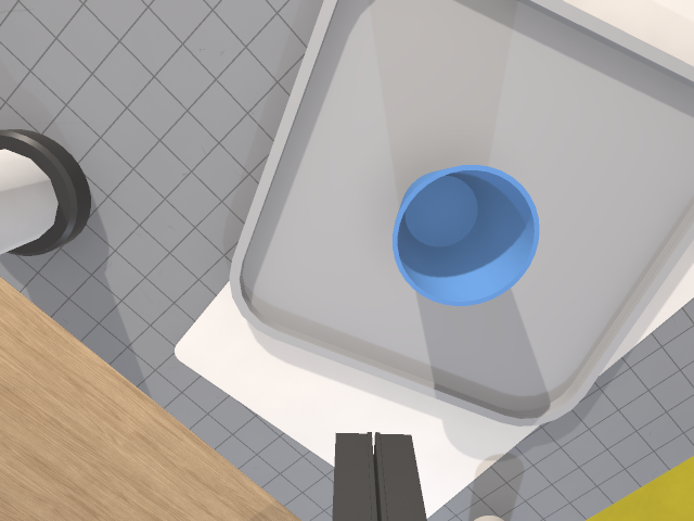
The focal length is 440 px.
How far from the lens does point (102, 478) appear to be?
1300mm

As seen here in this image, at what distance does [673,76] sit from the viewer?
0.978 feet

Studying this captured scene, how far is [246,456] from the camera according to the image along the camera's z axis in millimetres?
410

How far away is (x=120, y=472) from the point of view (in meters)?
1.293

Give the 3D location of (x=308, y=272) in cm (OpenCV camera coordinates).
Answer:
(-3.0, 1.0, 34.8)

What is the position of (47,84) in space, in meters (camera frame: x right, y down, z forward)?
(-0.209, -0.123, 0.309)

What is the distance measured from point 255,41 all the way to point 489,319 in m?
0.271

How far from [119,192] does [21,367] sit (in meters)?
1.149

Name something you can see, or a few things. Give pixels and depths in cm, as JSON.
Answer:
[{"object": "cup", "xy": [465, 234], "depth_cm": 33.3}, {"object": "tray", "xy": [509, 113], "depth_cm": 30.9}]

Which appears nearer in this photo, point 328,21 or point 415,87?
point 328,21

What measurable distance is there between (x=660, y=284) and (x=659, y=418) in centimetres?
13.9

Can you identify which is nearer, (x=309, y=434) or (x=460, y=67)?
(x=460, y=67)

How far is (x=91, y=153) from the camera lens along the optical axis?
32.4cm

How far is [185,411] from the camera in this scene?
0.395m

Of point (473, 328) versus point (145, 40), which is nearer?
point (145, 40)

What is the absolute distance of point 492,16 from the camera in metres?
0.291

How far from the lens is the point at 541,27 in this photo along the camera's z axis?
292mm

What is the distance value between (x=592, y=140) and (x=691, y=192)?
0.285ft
